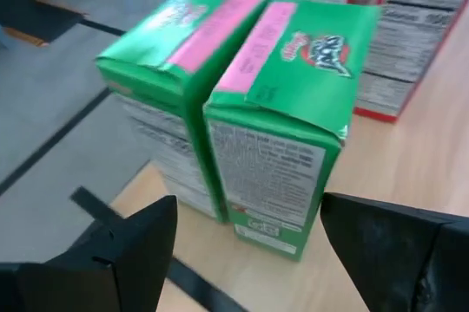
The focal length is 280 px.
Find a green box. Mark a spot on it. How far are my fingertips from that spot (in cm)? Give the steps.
Where the fingertips would meet: at (248, 207), depth ≈ 11.0 cm
Green box: at (278, 107), depth ≈ 7.8 cm
Ahead = object depth − fingertip depth = 7.8 − 11.0 = -3.2 cm
Right of the fingertips ≈ 0.6 cm
Down from the fingertips ≈ -3.3 cm
Total distance = √(ahead² + right² + down²) = √((-3.2)² + 0.6² + (-3.3)²) = 4.6 cm
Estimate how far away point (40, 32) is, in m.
2.250
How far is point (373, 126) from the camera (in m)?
0.221
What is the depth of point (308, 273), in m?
0.166
